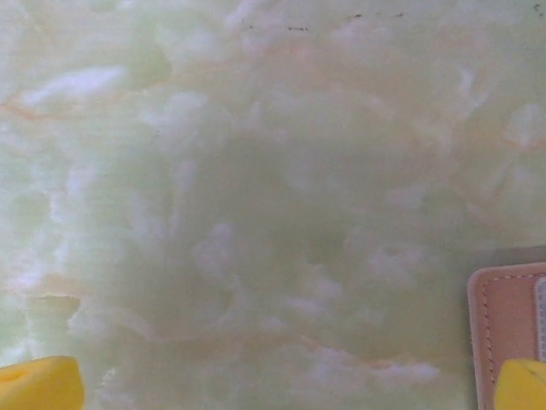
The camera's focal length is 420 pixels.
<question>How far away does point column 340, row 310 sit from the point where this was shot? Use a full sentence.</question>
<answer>The estimated depth of point column 340, row 310 from the camera is 11.5 centimetres.</answer>
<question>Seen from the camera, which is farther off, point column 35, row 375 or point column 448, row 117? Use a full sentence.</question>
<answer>For point column 35, row 375 versus point column 448, row 117, the deeper object is point column 448, row 117.</answer>
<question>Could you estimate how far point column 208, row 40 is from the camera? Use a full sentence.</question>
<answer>In this image, the depth of point column 208, row 40 is roughly 12.1 centimetres.</answer>
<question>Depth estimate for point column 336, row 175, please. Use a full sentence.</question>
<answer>The z-distance from the camera to point column 336, row 175 is 11.7 centimetres.</answer>
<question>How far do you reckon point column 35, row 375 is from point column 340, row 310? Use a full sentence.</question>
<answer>distance from point column 35, row 375 to point column 340, row 310 is roughly 7.4 centimetres</answer>
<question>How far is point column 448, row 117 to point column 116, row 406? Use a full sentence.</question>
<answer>Point column 448, row 117 and point column 116, row 406 sit about 12.5 centimetres from each other.</answer>
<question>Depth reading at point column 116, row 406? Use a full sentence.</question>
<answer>Point column 116, row 406 appears at a camera distance of 11.7 centimetres.</answer>
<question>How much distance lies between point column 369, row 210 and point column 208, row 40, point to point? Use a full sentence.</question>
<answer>As the crow flies, point column 369, row 210 to point column 208, row 40 is 6.6 centimetres.</answer>
